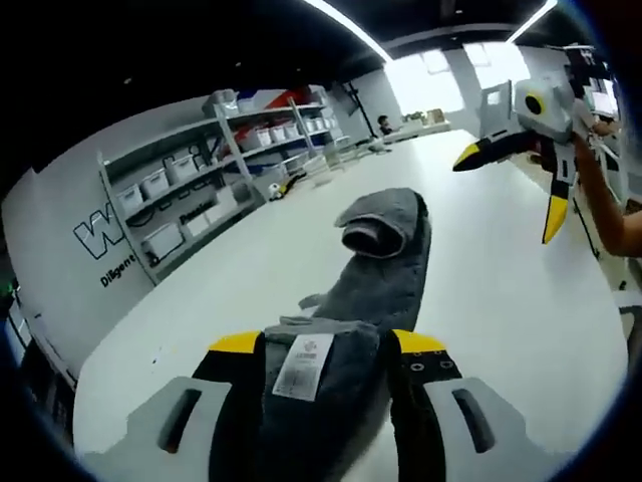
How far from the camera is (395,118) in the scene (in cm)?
475.6

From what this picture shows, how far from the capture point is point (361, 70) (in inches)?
172.38

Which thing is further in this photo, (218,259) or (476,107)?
(476,107)

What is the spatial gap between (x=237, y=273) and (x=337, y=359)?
38.4 centimetres

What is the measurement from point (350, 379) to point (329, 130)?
4.628 meters

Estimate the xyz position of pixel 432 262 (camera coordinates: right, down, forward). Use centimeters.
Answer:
(12.8, 2.6, 22.9)

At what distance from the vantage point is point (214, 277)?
1.591 ft

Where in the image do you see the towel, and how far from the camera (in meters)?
(371,271), 0.223 meters

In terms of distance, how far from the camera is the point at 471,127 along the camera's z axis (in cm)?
374.1

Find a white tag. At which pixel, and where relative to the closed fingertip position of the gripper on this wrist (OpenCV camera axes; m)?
[304,367], offset (-0.010, 0.028, -0.010)

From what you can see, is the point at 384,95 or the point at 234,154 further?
the point at 384,95

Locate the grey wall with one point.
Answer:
[70,216]

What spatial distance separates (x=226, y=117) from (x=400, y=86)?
4523mm

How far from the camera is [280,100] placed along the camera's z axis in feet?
12.272

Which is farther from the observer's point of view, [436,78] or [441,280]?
[436,78]

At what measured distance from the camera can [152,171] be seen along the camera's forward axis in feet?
6.116

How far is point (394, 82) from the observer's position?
4.200 metres

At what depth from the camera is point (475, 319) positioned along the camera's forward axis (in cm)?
13.8

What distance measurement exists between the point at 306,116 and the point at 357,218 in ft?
15.249

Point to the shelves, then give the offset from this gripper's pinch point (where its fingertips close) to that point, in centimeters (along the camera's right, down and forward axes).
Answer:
[191,191], offset (-172.1, -68.3, 217.8)

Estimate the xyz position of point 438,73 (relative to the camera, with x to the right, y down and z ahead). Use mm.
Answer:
(2815, -4110, 3455)
